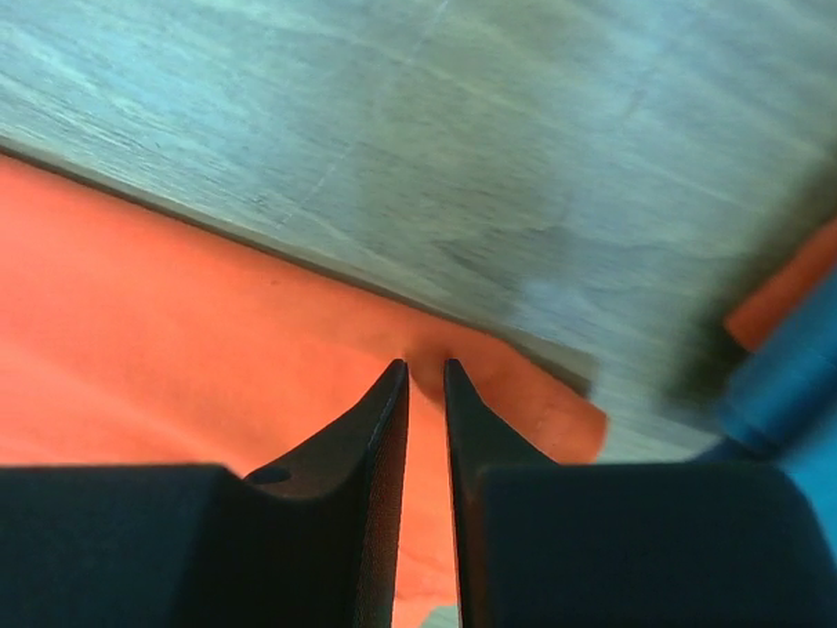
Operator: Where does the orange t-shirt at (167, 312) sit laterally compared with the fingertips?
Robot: Left: 7.3cm
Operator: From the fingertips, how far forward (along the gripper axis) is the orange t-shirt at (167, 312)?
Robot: 1.6cm
